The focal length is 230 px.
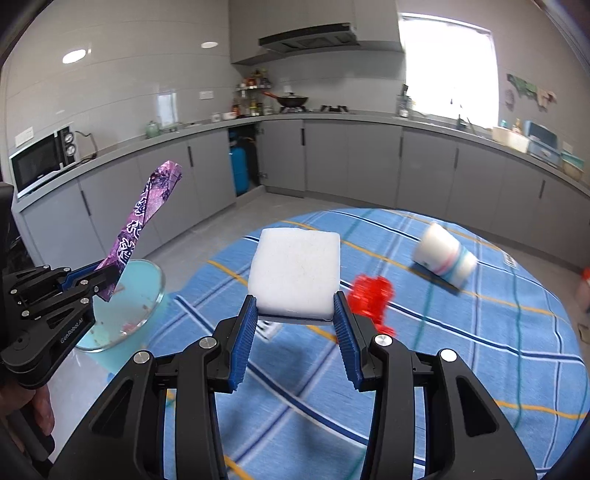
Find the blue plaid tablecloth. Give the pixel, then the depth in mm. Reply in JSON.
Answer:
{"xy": [455, 317], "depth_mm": 217}

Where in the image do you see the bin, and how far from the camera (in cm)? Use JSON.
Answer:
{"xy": [125, 307], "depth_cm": 38.0}

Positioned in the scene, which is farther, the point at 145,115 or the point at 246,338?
the point at 145,115

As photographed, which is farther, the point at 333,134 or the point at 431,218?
the point at 333,134

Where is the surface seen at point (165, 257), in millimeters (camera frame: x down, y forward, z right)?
(107, 1388, -863)

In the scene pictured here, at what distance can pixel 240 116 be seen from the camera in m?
2.14

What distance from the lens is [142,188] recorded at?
3.733 feet

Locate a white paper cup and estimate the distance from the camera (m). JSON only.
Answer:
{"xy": [444, 255], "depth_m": 0.252}

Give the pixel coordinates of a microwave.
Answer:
(41, 163)

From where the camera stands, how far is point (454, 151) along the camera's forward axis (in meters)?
1.22

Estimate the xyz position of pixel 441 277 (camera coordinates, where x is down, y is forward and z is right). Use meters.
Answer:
(0.048, 0.264, 0.208)

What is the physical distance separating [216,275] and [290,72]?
8.465 ft

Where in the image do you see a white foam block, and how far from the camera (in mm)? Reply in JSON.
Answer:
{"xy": [295, 271], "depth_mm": 128}

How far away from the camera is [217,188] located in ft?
5.58

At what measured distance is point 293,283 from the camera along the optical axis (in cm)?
12.4

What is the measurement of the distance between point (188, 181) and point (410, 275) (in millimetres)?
1528

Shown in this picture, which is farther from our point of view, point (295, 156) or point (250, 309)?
point (295, 156)

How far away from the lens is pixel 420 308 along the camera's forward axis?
0.24 m

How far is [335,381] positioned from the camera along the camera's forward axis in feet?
0.58

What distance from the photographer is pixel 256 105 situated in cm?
231.6

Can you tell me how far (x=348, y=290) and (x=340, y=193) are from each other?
1.72m

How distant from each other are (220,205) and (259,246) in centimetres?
176.5
